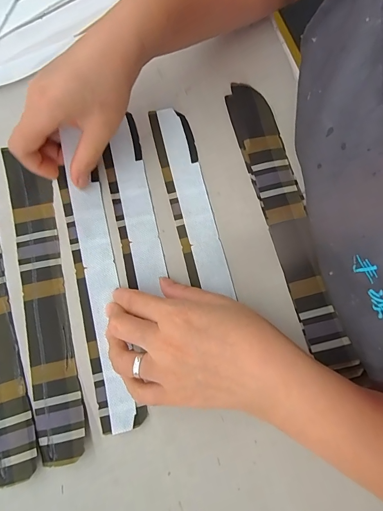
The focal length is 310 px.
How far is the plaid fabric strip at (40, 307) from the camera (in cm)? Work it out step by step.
Edges: (24, 168), (66, 463)
Actual size ≈ 24.7 cm
Apparent size = √((66 - 24)² + (463 - 168)²) = 298 px
Depth = focal length · actual size / apparent size = 310 · 24.7 / 298 = 25.7 cm
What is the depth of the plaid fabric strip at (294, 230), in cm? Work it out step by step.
Edges: (240, 84), (341, 374)
Actual size ≈ 26.9 cm
Apparent size = √((341 - 240)² + (374 - 84)²) = 307 px
Depth = focal length · actual size / apparent size = 310 · 26.9 / 307 = 27.2 cm
